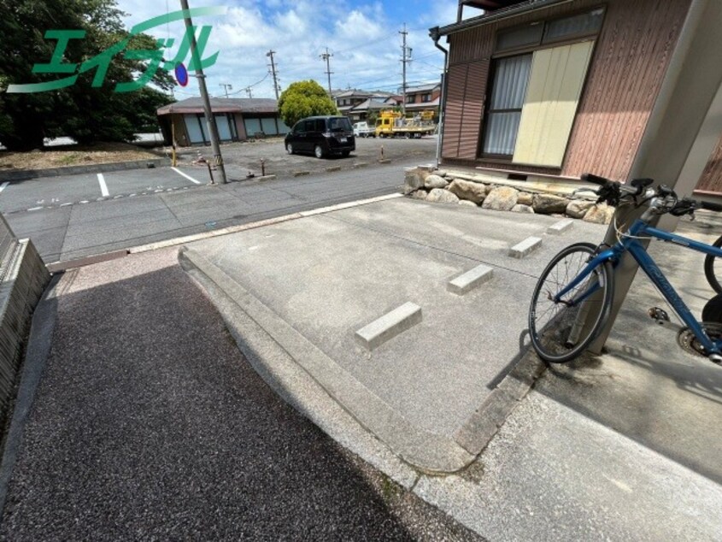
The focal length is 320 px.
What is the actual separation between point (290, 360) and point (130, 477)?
3.75ft

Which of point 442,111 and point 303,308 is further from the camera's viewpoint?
point 442,111

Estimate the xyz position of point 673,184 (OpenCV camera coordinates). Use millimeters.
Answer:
(1813, -503, 1846)

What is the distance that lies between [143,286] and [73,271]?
4.26ft

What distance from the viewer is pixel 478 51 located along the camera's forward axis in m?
6.16

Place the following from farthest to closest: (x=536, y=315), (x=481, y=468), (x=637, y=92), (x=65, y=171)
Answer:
1. (x=65, y=171)
2. (x=637, y=92)
3. (x=536, y=315)
4. (x=481, y=468)

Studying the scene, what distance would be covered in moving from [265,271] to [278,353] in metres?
1.65

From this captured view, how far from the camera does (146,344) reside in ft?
9.24

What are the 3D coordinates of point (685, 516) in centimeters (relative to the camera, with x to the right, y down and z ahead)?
(149, 113, 146)

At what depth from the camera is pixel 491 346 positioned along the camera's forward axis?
2.61m

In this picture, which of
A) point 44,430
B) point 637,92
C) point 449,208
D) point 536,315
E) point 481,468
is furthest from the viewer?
point 449,208

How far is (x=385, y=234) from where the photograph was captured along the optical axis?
5175 millimetres

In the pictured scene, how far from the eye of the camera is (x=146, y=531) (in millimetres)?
1506

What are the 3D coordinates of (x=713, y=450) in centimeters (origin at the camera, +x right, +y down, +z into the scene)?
(192, 98, 173)

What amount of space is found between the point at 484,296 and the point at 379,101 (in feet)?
175

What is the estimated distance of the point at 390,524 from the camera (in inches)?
59.3

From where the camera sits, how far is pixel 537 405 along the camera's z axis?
2.05 metres

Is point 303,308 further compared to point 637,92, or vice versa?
point 637,92

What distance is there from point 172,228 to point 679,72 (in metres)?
6.87

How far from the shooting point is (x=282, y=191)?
900cm

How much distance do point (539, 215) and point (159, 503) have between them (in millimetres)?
6422

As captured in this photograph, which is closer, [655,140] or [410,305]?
[655,140]

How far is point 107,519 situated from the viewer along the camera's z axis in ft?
5.10
